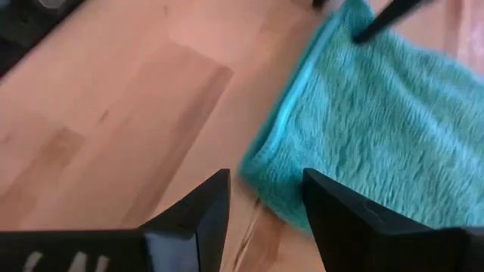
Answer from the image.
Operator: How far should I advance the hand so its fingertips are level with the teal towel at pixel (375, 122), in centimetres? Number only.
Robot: 3.9
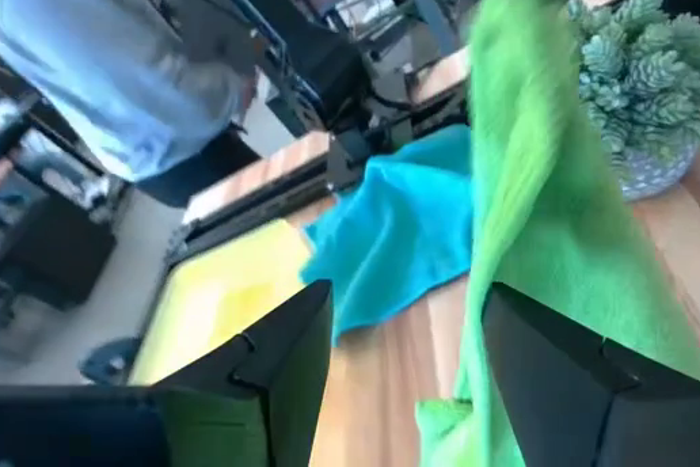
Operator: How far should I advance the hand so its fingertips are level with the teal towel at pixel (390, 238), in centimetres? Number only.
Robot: 31.3
